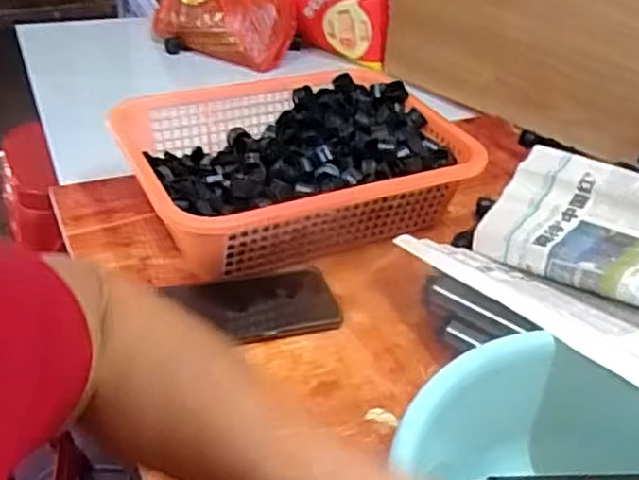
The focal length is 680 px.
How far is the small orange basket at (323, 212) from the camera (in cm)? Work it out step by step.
Opposite edges: (143, 193), (474, 138)
Real size ~ 34.6 cm
Apparent size = sqrt((474 - 143)**2 + (193 - 138)**2) = 336 px
Depth = focal length * real size / apparent size = 680 * 34.6 / 336 = 70.0 cm
